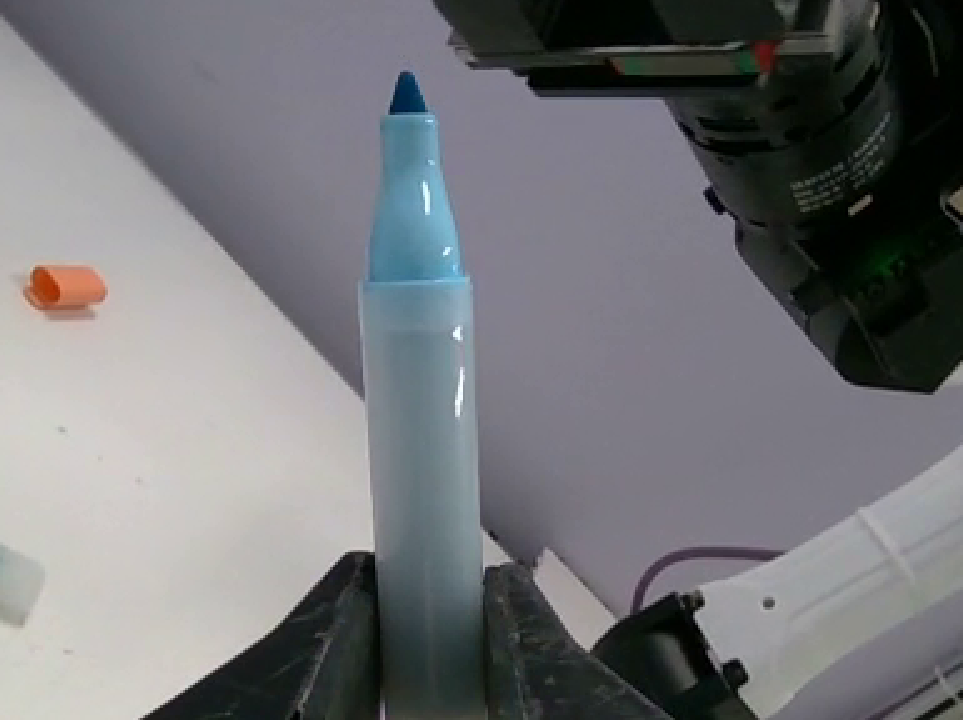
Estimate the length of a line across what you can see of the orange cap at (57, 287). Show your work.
Physical size ≈ 3.9 cm
Endpoints: (28, 287), (103, 287)
Size in the image = 103 − 28 = 75 px
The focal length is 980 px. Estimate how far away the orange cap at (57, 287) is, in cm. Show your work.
Distance = focal length × physical size ÷ size in the image = 980 × 3.9 ÷ 75 = 51.0 cm
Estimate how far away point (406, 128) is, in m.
0.12
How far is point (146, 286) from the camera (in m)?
0.62
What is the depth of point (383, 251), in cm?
12.2
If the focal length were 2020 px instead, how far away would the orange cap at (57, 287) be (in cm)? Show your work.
Distance = focal length × physical size ÷ size in the image = 2020 × 3.9 ÷ 75 = 105.0 cm
